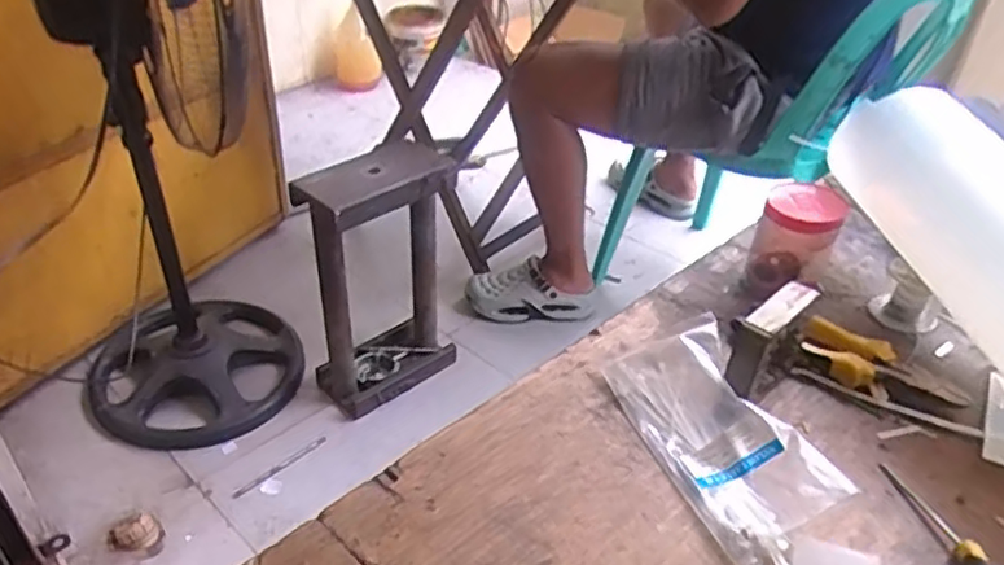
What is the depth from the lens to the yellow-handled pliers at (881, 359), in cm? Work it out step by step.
Opposite edges: (800, 340), (971, 404)
Real size across the line of sight: about 13.0 cm
Size in pixels = sqrt((971 - 800)^2 + (404 - 340)^2) = 183 px
Focal length: about 780 px
Depth = focal length * real size / size in pixels = 780 * 13.0 / 183 = 55.4 cm
